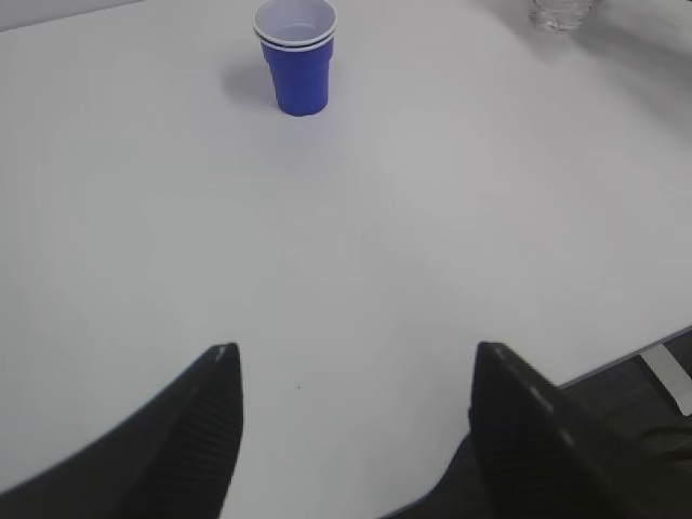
Input: What's the lateral misalignment of the cup located at (297, 65) relative to the jaws, in millimeters? A rough figure will do.
Output: Left 45 millimetres
Input: How far away from the viewer does the cup located at (297, 65) sit, in millimeters? A rough figure will do.
Output: 452 millimetres
Input: In the camera on the hand, the cup located at (297, 65) is how much up or down from the gripper center line, in millimeters? A rough figure will do.
Output: Up 50 millimetres
